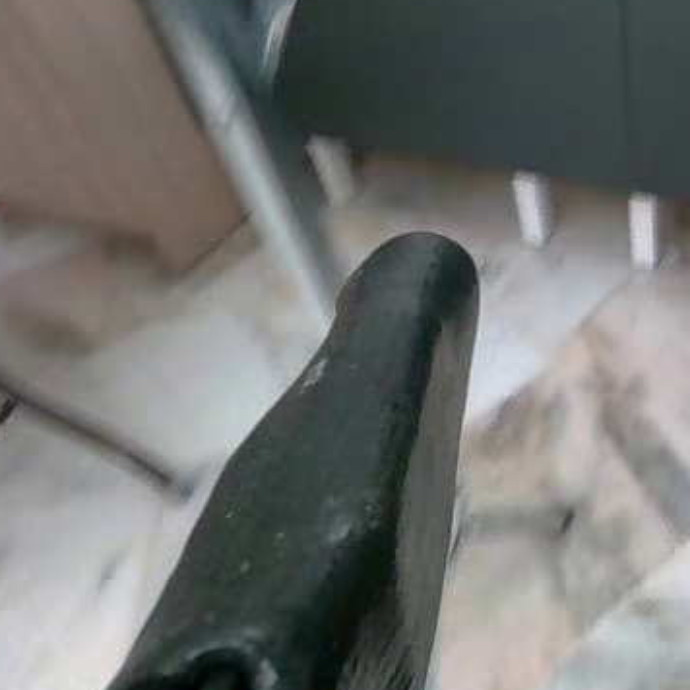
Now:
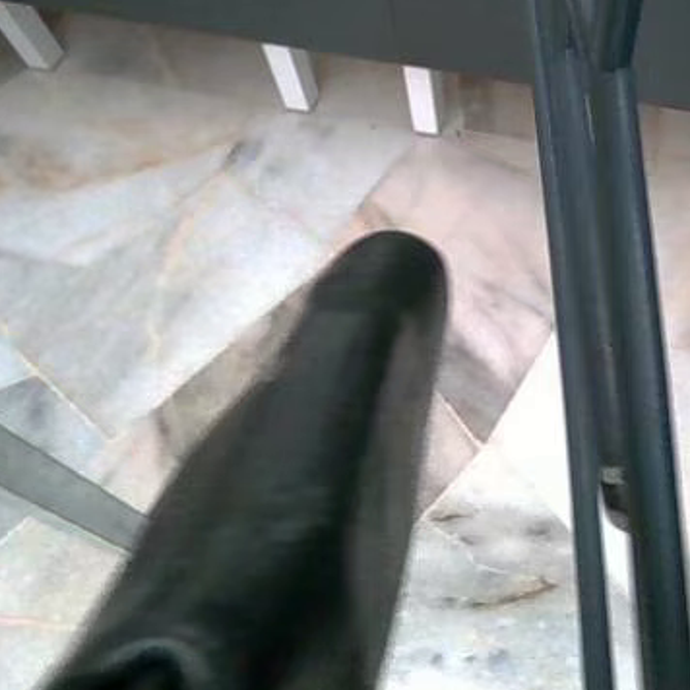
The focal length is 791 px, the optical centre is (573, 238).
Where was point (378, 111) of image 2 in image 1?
[603, 250]
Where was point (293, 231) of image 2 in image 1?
[524, 340]
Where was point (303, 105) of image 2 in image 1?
[538, 240]
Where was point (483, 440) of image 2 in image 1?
[682, 542]
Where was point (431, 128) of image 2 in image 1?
[648, 262]
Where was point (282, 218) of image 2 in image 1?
[515, 328]
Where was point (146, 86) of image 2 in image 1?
[417, 218]
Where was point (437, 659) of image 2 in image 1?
out of view
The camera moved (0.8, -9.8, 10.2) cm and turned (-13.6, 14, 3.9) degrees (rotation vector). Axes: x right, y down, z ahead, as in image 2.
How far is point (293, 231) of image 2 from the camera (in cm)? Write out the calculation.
In image 1: (524, 340)
Lens distortion: small
With the camera's turn undone = (524, 340) rotated by (13.6, -14, -3.9) degrees = (324, 161)
Shift in y = 161 - 231 = -70 px
Pixels from centre = 161 - 238 = -77 px
Depth = (focal length · move down - pixels from centre · move ahead) / shift = (791 · (-9.8) - (-77) · 10.2) / (-70) = (-7751.8 - (-785.4)) / (-70) = -6966.4 / (-70) = 99.5 cm
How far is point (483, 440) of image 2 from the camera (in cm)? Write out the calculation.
In image 1: (682, 542)
Lens distortion: small
With the camera's turn undone = (682, 542) rotated by (13.6, -14, -3.9) degrees = (499, 338)
Shift in y = 338 - 440 = -102 px
Pixels from centre = 338 - 238 = 100 px
Depth = (focal length · move down - pixels from centre · move ahead) / shift = (791 · (-9.8) - 100 · 10.2) / (-102) = (-7751.8 - 1020) / (-102) = -8771.8 / (-102) = 86.0 cm
